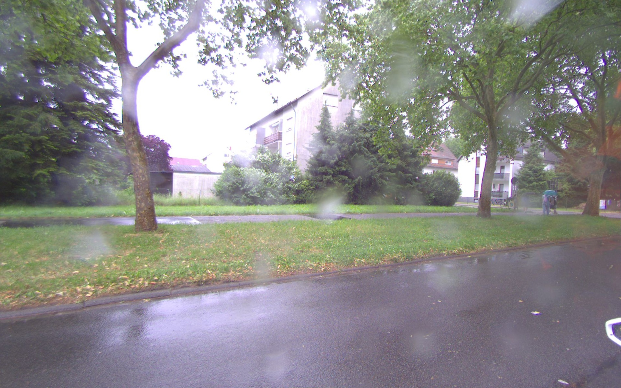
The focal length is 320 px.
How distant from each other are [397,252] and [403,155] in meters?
27.8

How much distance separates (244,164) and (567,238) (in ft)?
71.5

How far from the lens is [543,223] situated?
14.5m

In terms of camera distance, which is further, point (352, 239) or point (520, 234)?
point (520, 234)

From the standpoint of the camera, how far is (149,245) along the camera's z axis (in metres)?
6.66

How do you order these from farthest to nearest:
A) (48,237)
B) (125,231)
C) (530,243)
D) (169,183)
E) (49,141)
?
(169,183), (49,141), (530,243), (125,231), (48,237)

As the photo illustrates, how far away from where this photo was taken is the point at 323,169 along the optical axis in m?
29.5

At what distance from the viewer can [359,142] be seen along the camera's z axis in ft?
99.9

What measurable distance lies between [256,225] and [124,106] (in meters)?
4.64

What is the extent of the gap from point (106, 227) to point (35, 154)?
1551 cm

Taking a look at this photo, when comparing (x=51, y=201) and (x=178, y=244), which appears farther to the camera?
(x=51, y=201)

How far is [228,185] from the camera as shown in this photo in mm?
23895

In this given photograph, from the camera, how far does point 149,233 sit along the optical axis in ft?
25.3

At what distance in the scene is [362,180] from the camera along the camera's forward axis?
102 feet

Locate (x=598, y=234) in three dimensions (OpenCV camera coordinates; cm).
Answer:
(1176, 152, 1310)

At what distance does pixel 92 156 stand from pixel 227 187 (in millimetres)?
8635

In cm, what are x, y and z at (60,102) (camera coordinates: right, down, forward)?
(-1489, -529, 1878)

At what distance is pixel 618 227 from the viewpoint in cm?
1520

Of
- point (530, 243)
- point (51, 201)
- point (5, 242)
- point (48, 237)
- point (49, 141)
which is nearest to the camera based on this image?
point (5, 242)

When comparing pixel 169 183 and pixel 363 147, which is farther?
pixel 363 147

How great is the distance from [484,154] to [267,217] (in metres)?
11.5

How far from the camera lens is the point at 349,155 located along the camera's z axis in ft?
102

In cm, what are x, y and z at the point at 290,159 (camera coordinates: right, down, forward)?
(-200, -320, 2889)
